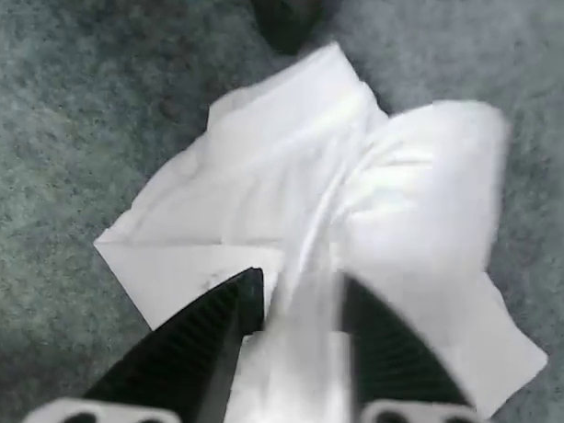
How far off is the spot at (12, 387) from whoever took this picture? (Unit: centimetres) 19.9 cm
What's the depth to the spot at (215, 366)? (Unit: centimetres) 9.1 cm
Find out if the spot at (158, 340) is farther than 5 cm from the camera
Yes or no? Yes
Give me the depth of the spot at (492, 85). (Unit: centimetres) 18.0 cm
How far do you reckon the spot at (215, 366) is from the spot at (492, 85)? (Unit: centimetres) 16.5 cm
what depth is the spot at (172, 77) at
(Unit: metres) 0.175 m
